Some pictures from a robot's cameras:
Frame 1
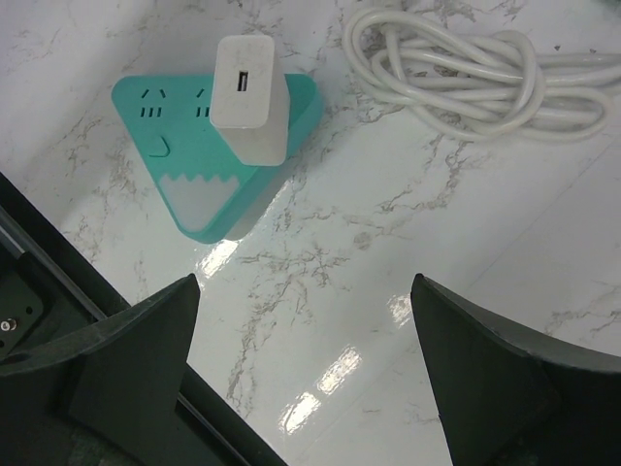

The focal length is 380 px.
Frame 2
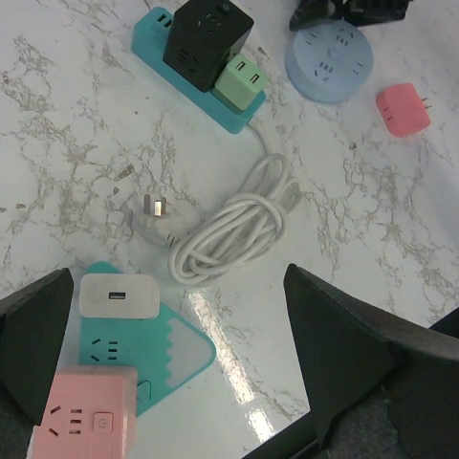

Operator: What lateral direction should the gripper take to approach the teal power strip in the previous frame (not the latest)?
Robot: left
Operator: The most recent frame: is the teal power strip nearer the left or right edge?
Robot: left
